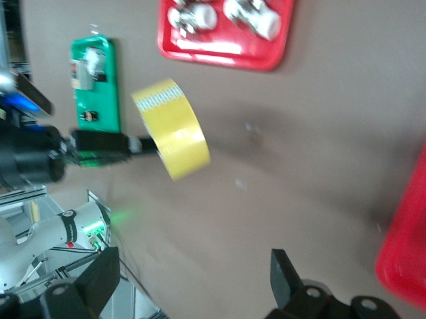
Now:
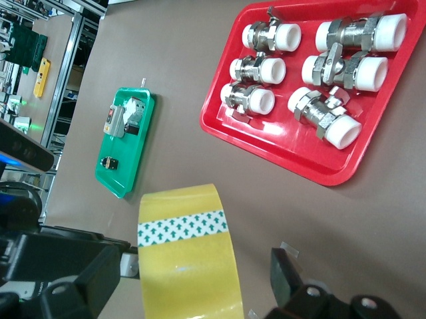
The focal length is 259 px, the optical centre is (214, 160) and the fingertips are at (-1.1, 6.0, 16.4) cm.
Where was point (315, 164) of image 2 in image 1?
[255, 57]
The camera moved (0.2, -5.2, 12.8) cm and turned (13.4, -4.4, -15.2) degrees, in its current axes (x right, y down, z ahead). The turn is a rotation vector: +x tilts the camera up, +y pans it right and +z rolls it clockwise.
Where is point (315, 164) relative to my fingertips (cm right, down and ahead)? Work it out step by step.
Match in image 1: (255, 57)
Lens distortion: small
With the camera's turn undone = (255, 57) rotated by (-13.4, 4.4, 15.2) degrees = (290, 136)
Disparity in y = 136 − 164 = -28 px
Pixels from centre = 136 − 160 = -24 px
Depth = (focal length × move down − pixels from centre × move ahead) / disparity = (259 × (-5.2) − (-24) × 12.8) / (-28) = (-1346.8 − (-307.2)) / (-28) = -1039.6 / (-28) = 37.1 cm
Right of the camera = (x − centre x) × depth / focal length = (315 − 214) × 37.1 / 259 = 14.5 cm
Down from the camera = (y − centre y) × depth / focal length = (164 − 160) × 37.1 / 259 = 0.6 cm
Offset = (right, down, depth) − fingertips = (14.5, 0.6, 37.1) − (-1.1, 6.0, 16.4) = (15.6, -5.4, 20.7) cm
Between the fingers? no
